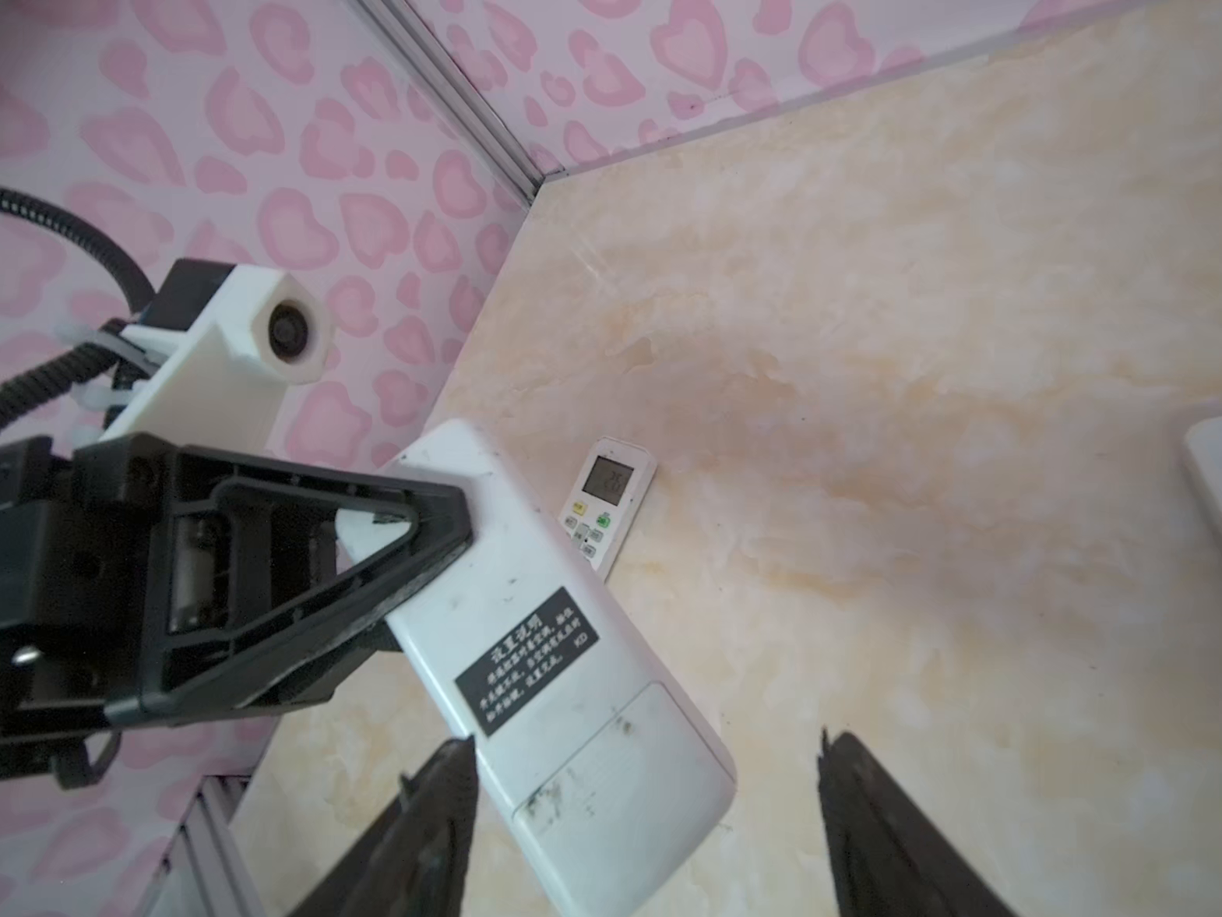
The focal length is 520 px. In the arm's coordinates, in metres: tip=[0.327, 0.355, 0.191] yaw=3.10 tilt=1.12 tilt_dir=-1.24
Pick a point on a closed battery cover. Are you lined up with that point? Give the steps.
Closed battery cover: at (628, 777)
Spot straight below the gripper: (891, 782)
Gap right in the picture ≈ -0.027 m
Gap up in the picture ≈ 0.000 m
Picture right, in the arm's axes = (cos(yaw), sin(yaw)) = (cos(3.10), sin(3.10)) = (-0.999, 0.042)
Picture up, in the arm's axes = (-sin(yaw), cos(yaw)) = (-0.042, -0.999)
Move = gap right × picture right + gap up × picture up = -0.027 × (-0.999, 0.042) + 0.000 × (-0.042, -0.999) = (0.027, -0.001) m
Goal = tip + move = (0.327, 0.355) + (0.027, -0.001) = (0.354, 0.354) m
Length of the move = √(0.027² + (-0.001)²) = 0.027 m
Lined up (within 0.02 m)? 0.027 ≥ 0.02, so no
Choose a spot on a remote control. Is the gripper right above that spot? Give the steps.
Remote control: at (546, 617)
Spot straight below the gripper: (891, 782)
Gap right in the picture ≈ -0.043 m
Gap up in the picture ≈ 0.036 m
Picture right, in the arm's axes = (cos(yaw), sin(yaw)) = (cos(3.10), sin(3.10)) = (-0.999, 0.042)
Picture up, in the arm's axes = (-sin(yaw), cos(yaw)) = (-0.042, -0.999)
Move = gap right × picture right + gap up × picture up = -0.043 × (-0.999, 0.042) + 0.036 × (-0.042, -0.999) = (0.041, -0.038) m
Goal = tip + move = (0.327, 0.355) + (0.041, -0.038) = (0.368, 0.317) m
Length of the move = √(0.041² + (-0.038)²) = 0.056 m
Lined up (within 0.02 m)? 0.056 ≥ 0.02, so no
